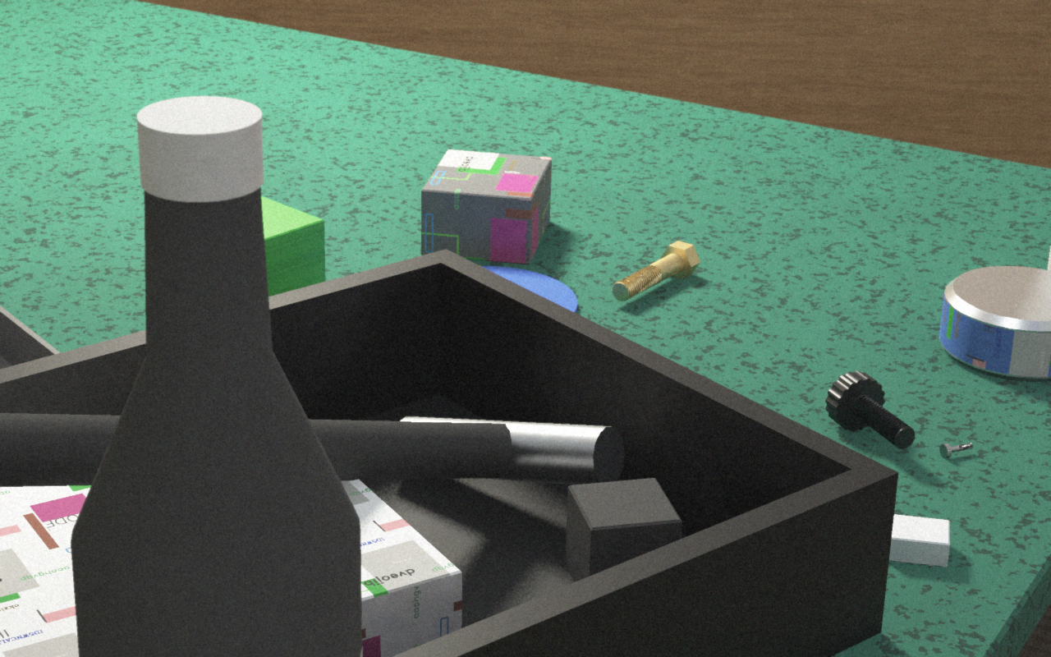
- sensor-to-block at <920, 540> distance (cm): 90.3
- distance to the spot at pixel <331, 88> minus distance to the cube at <617, 524> (cm): 68.4
- less depth (the spot at pixel <516, 211> vs the spot at pixel <343, 320>): spot at pixel <343, 320>
- the bolt at <948, 449> observed depth (cm): 99.8
- viewer distance to the spot at pixel <364, 498> (cm): 82.5
